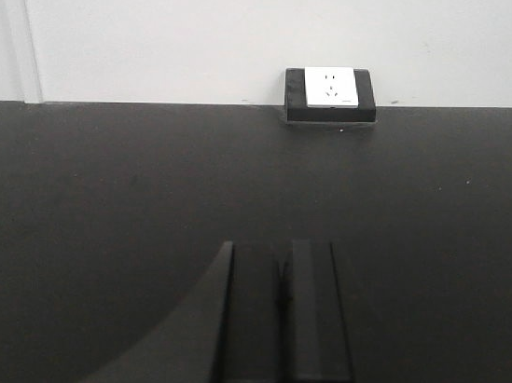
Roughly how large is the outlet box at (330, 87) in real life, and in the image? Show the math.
Physical span ≈ 8.3 cm
Edges: (306, 87), (355, 87)
Apparent span = 355 - 306 = 49 px
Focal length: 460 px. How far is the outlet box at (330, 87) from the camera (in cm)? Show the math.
Distance = focal length × physical span / apparent span = 460 × 8.3 / 49 = 77.9 cm
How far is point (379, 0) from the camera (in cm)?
75.9
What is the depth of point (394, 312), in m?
0.35
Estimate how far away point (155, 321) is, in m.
0.34
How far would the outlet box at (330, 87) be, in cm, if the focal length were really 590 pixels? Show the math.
Distance = focal length × physical span / apparent span = 590 × 8.3 / 49 = 99.9 cm
